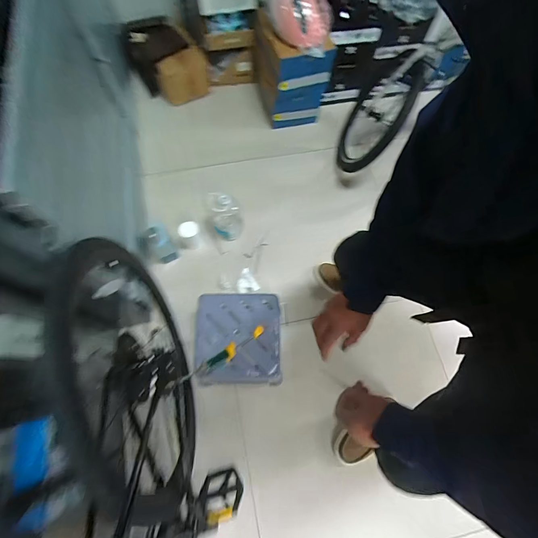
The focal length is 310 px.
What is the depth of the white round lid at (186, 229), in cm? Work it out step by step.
Opposite edges: (177, 230), (199, 230)
True size ≈ 8.3 cm
Apparent size = 199 - 177 = 22 px
Depth = focal length · true size / apparent size = 310 · 8.3 / 22 = 117.0 cm
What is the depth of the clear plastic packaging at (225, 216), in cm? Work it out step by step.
Opposite edges: (218, 192), (232, 241)
True size ≈ 19.6 cm
Apparent size = √((232 - 218)² + (241 - 192)²) = 51 px
Depth = focal length · true size / apparent size = 310 · 19.6 / 51 = 119.1 cm
